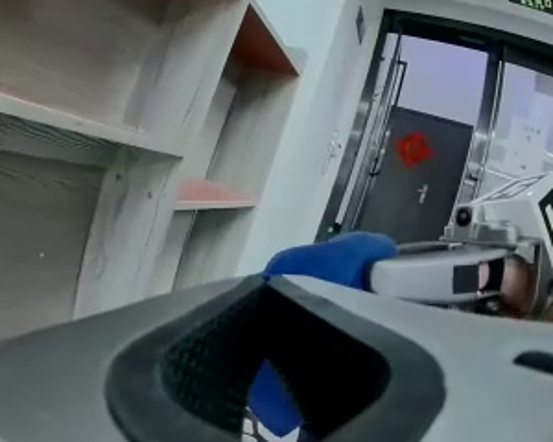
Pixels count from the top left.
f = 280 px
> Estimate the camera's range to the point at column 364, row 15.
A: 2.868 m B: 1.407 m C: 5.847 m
B: 1.407 m
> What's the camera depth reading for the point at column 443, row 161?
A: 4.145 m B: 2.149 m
B: 2.149 m
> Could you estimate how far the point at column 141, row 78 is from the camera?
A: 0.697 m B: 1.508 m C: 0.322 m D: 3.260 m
C: 0.322 m
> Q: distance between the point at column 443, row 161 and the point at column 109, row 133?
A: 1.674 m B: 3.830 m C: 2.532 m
C: 2.532 m
